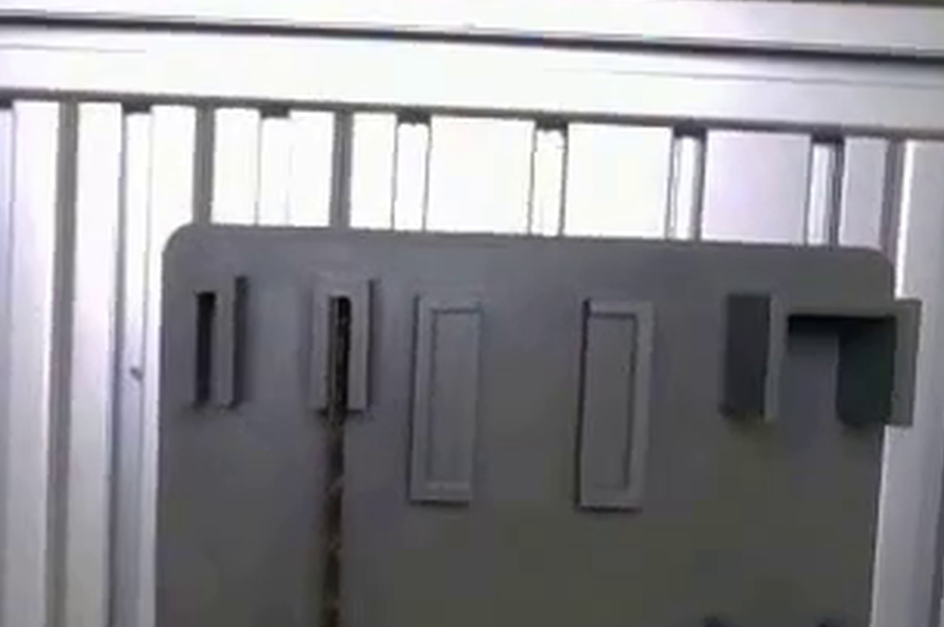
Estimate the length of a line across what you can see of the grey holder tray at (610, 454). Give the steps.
True size ≈ 20.5 cm
Edge pixels: (160, 517), (874, 537)
Size in the image = √((874 - 160)² + (537 - 517)²) = 714 px
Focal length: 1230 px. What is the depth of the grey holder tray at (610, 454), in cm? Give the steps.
Depth = focal length × true size / size in the image = 1230 × 20.5 / 714 = 35.3 cm
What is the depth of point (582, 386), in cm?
34.4
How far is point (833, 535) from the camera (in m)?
0.35
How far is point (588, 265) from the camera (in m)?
0.34
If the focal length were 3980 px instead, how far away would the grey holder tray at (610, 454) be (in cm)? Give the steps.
Depth = focal length × true size / size in the image = 3980 × 20.5 / 714 = 114.3 cm
